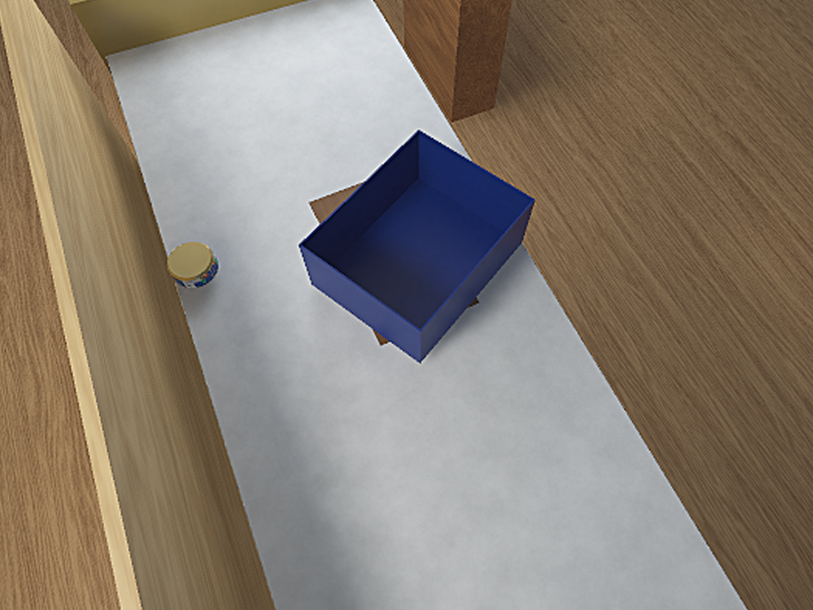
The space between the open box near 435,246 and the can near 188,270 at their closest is 18.1 cm.
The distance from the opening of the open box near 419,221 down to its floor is 12.8 cm.
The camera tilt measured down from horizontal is 62 deg.
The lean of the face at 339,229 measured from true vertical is 0 deg.
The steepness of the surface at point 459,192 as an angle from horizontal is 89 deg.
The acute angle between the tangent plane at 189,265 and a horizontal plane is 0 deg.
